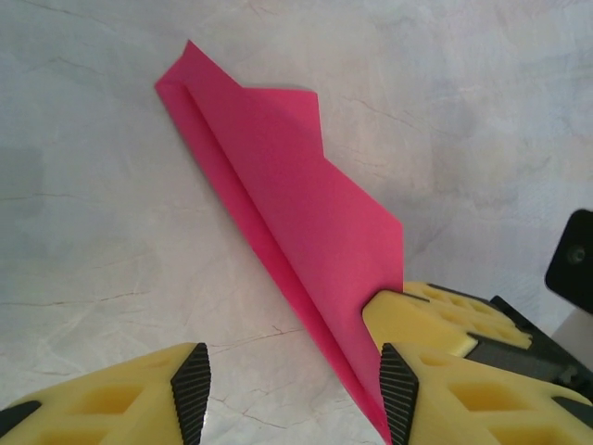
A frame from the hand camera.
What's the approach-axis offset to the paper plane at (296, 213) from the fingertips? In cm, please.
6.6 centimeters forward.
